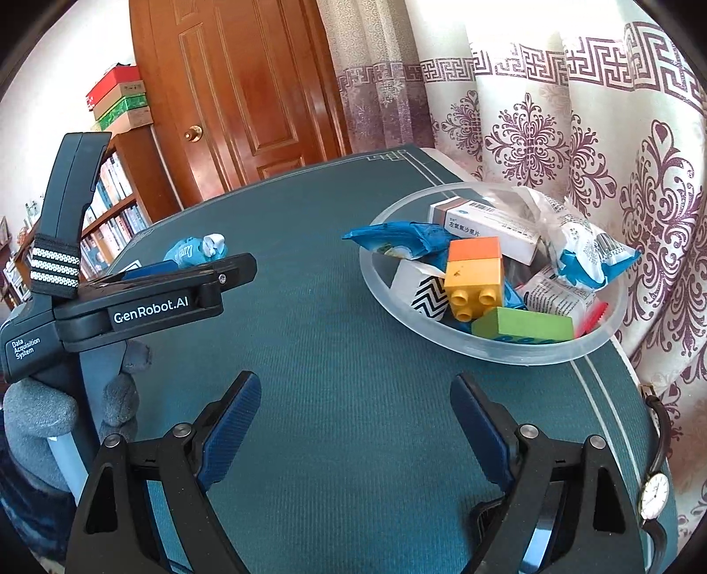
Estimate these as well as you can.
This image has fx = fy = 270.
The distance between the lens and the spot at pixel (277, 246) is 31.3 cm.
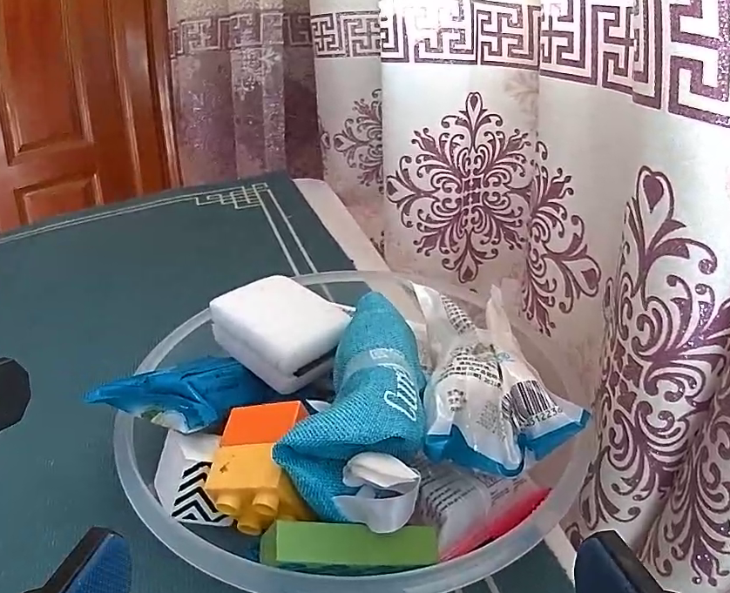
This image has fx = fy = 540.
The distance between the lens and the spot at pixel (563, 306) is 27.9 cm.
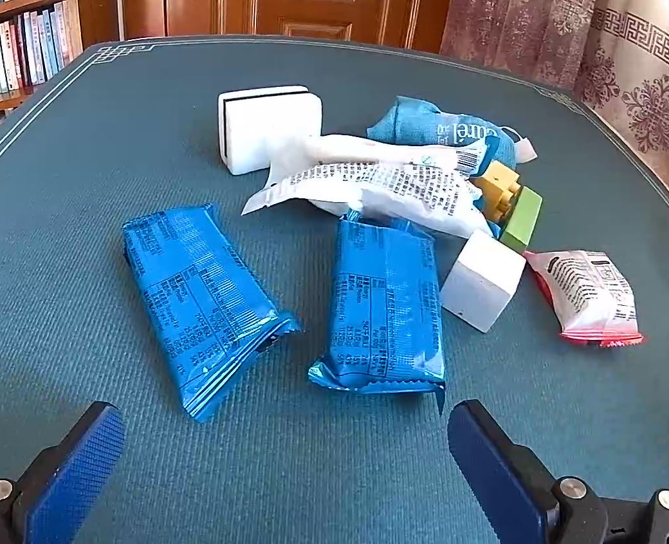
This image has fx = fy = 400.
The distance between the lens and the spot at pixel (355, 250) is 16.9 cm.
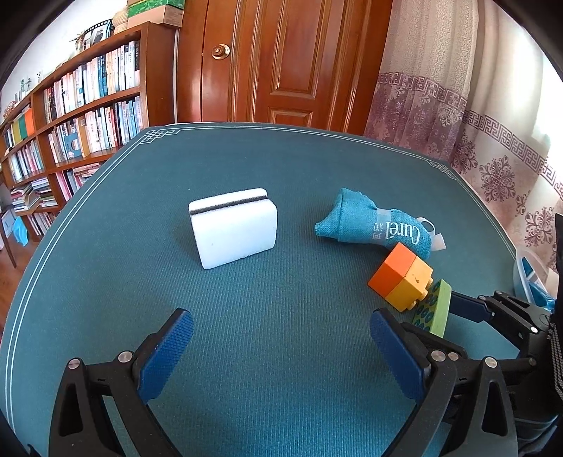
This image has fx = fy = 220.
The distance between the lens and the spot at pixel (150, 182) is 22.9 cm.
